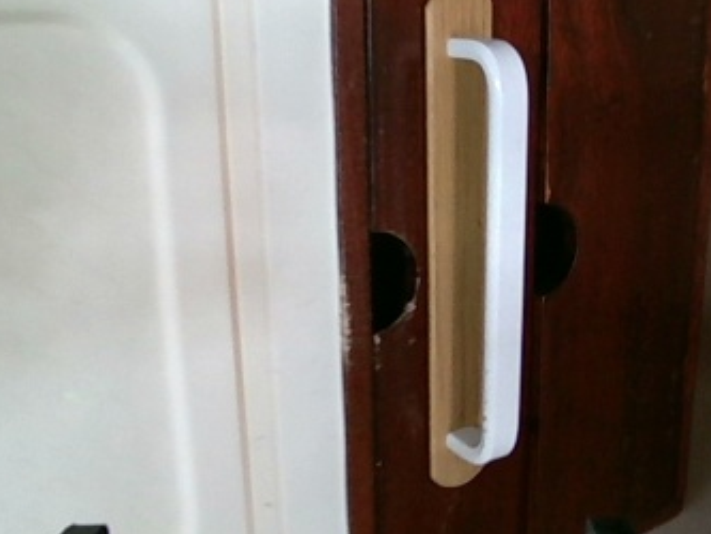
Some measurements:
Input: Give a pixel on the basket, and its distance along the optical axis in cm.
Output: I can't spot any basket.
Input: Distance between pixel (310, 242) and pixel (9, 483) please
Measure in cm.
Output: Looks like 12.6 centimetres.
Input: Which one is more in the foreground, the white bar handle or pixel (1, 148)?
Output: The nearer one is pixel (1, 148).
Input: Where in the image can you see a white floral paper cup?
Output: I don't see a white floral paper cup.
Input: Tell me how far into the scene pixel (274, 481) sits, measured from the camera. Measure in cm.
Output: About 32.3 centimetres.
